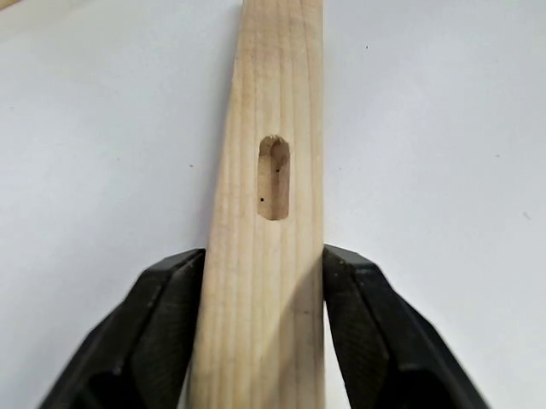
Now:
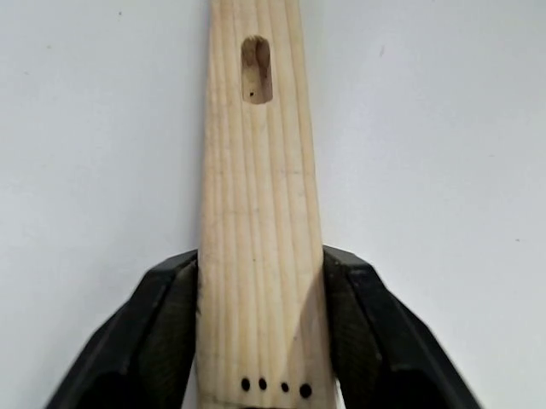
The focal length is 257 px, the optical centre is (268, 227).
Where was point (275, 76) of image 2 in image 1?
moved
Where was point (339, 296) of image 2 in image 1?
on the gripper
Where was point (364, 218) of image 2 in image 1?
out of view
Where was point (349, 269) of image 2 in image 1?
on the gripper
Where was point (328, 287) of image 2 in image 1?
on the gripper
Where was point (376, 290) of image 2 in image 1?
on the gripper
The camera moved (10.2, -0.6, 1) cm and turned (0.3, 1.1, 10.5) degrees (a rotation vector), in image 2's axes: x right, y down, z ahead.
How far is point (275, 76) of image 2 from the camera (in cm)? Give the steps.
Same point in image 1: it moved, so can't triangulate
Estimated depth ≈ 9.8 cm
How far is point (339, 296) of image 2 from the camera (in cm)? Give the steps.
Same point in image 1: it moves with the camera, so can't triangulate
Estimated depth ≈ 7.2 cm
